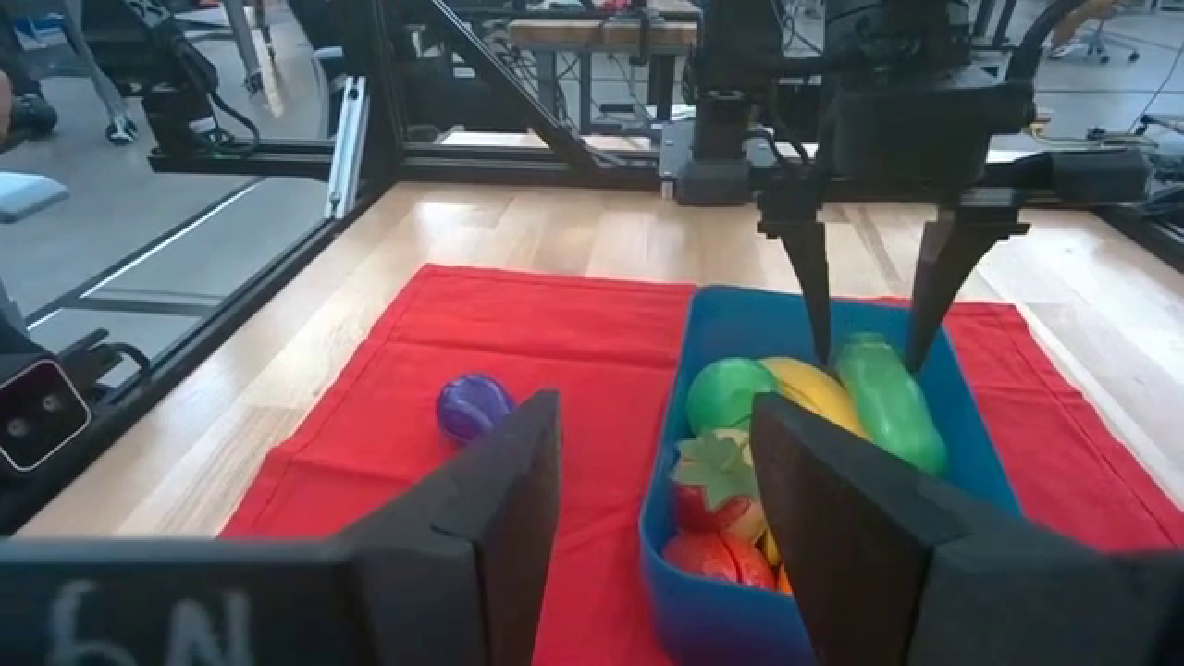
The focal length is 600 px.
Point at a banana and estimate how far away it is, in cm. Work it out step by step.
Location: (807, 385)
Endpoints: (763, 361), (855, 412)
Size in pixels = √((855 - 763)² + (412 - 361)²) = 105 px
True size ≈ 5.3 cm
Depth = focal length · true size / size in pixels = 600 · 5.3 / 105 = 30.3 cm
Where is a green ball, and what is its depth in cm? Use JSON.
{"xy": [726, 385], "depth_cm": 29.3}
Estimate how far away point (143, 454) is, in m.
0.319
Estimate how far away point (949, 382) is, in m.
0.267
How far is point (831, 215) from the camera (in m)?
0.574
